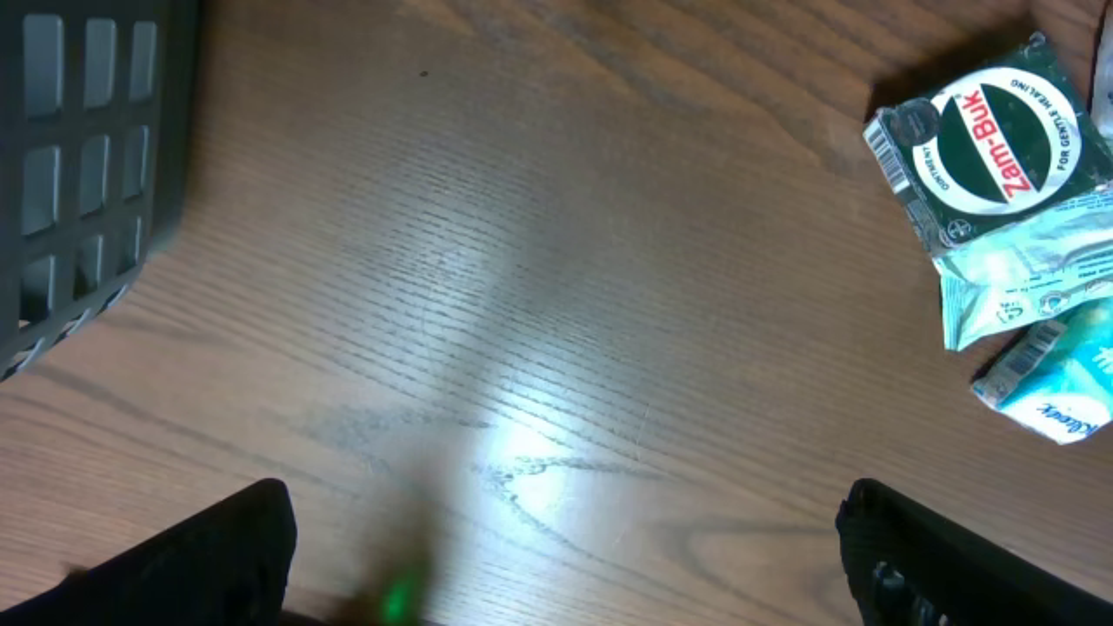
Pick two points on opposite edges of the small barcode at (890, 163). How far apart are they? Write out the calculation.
Physical size ≈ 3.0 cm
Endpoints: (869, 124), (903, 188)
Size in pixels = √((903 - 869)² + (188 - 124)²) = 72 px
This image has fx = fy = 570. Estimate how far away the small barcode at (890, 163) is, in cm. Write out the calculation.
Distance from the camera = focal length · physical size / size in pixels = 570 · 3.0 / 72 = 23.8 cm
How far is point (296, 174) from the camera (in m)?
0.255
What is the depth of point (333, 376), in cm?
29.6
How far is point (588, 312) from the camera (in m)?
0.278
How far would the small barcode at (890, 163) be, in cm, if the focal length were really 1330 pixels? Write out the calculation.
Distance from the camera = focal length · physical size / size in pixels = 1330 · 3.0 / 72 = 55.4 cm
